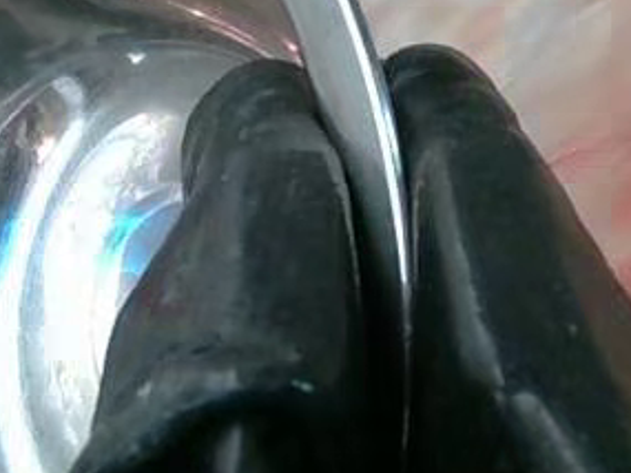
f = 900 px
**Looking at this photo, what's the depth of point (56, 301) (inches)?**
Around 6.0 in.

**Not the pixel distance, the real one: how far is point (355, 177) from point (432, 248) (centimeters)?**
Around 1.2 cm.

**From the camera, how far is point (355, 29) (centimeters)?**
Around 7.4 cm.

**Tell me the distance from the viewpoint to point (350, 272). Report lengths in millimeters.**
Around 63 mm.

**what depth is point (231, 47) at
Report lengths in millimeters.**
Around 127 mm.

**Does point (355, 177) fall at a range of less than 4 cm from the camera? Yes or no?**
No.

